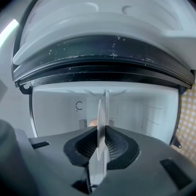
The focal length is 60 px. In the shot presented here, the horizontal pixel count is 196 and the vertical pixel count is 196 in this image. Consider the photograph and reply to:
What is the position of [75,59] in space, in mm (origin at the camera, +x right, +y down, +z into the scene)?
(-21, -35, 45)

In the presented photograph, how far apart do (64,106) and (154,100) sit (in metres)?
0.389

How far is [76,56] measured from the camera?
43 mm

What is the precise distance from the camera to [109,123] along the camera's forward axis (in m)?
0.299

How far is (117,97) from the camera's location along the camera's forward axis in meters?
0.301

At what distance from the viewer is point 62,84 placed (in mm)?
102

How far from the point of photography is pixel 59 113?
21.2cm

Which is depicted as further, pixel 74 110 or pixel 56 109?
pixel 74 110

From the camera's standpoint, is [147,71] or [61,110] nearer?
[147,71]

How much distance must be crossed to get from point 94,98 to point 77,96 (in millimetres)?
95

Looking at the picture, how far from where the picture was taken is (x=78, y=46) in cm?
3.9

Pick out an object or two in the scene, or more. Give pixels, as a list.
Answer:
- plate [103, 114]
- egg [92, 123]

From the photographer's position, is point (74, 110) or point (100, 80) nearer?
point (100, 80)

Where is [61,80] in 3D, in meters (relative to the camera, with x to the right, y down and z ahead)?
(-0.070, -0.032, 0.100)

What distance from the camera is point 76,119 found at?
310 millimetres

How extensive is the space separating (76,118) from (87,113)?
72 mm

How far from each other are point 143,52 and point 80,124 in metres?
0.364

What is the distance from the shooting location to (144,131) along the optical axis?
21.6 cm
